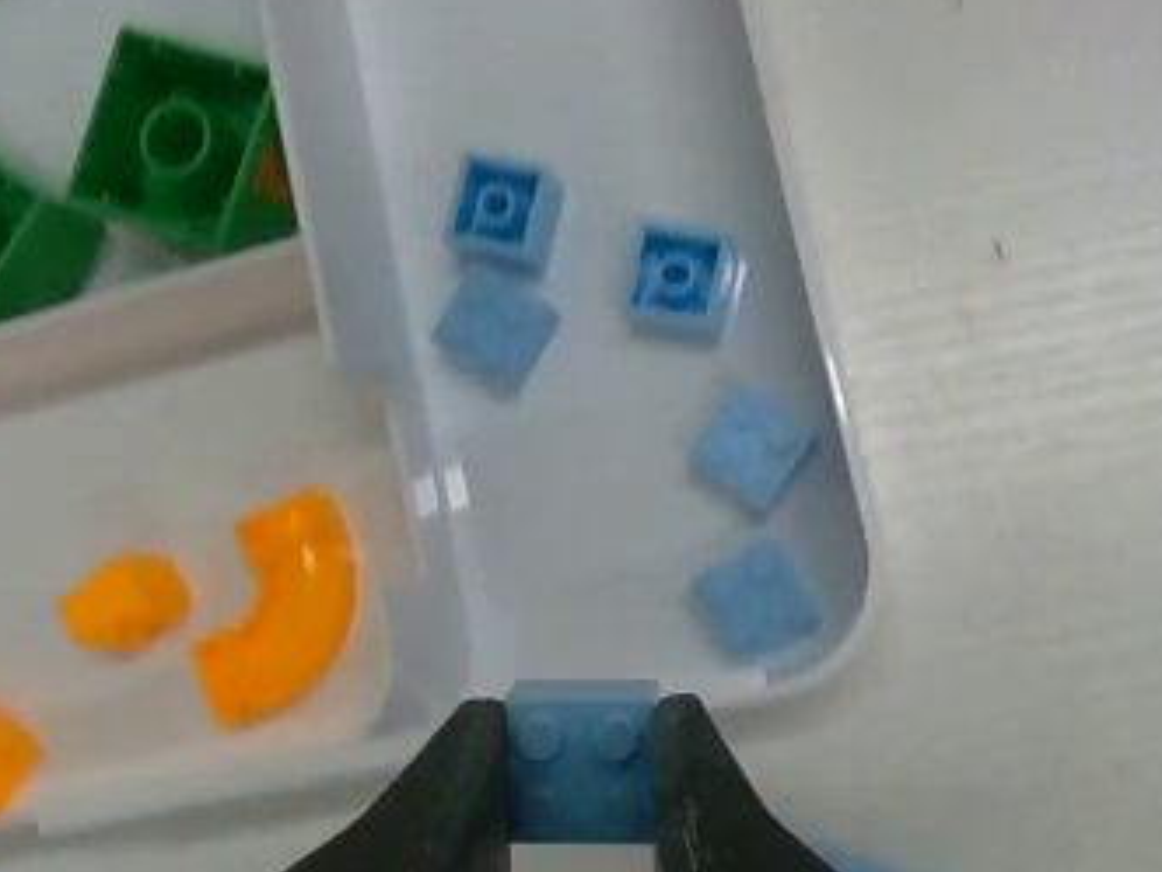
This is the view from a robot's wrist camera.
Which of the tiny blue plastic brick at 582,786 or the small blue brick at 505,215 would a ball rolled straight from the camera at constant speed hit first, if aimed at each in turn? The tiny blue plastic brick.
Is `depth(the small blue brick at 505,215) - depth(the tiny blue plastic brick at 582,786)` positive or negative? Positive.
